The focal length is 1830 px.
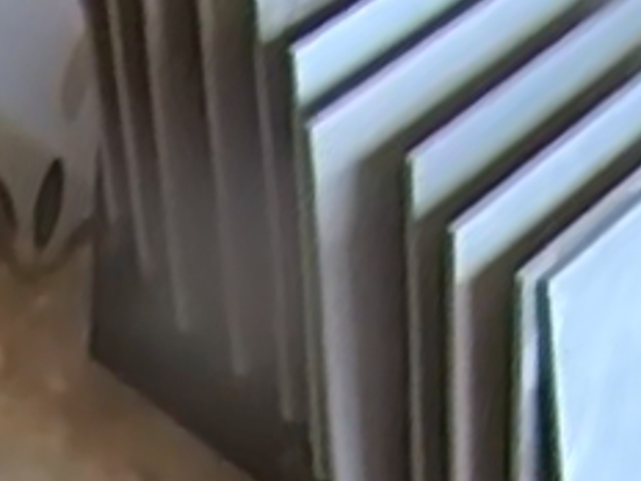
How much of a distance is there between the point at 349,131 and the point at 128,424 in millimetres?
520

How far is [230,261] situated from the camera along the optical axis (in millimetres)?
1369

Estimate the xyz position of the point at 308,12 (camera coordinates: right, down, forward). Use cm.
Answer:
(-0.8, -14.9, 119.3)

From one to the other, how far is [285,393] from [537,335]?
0.260m

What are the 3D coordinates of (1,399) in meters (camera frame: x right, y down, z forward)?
(-0.292, 0.145, 1.659)

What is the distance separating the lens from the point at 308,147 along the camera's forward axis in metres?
1.197

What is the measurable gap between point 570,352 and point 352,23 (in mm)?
259

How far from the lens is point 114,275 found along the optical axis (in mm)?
1553

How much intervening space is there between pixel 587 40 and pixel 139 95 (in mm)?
358

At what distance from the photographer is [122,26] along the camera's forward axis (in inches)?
55.25

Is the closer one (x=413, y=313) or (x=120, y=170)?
(x=413, y=313)

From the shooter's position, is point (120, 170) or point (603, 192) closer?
point (603, 192)

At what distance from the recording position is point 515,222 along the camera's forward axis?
3.858ft

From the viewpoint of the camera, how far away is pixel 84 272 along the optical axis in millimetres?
1623

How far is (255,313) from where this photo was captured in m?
1.375

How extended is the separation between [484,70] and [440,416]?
0.829ft

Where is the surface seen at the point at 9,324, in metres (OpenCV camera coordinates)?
(-0.293, 0.079, 1.710)

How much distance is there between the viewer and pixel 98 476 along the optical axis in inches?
62.40

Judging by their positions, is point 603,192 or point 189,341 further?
point 189,341

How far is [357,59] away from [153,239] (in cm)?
36.1

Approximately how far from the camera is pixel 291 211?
1281 millimetres
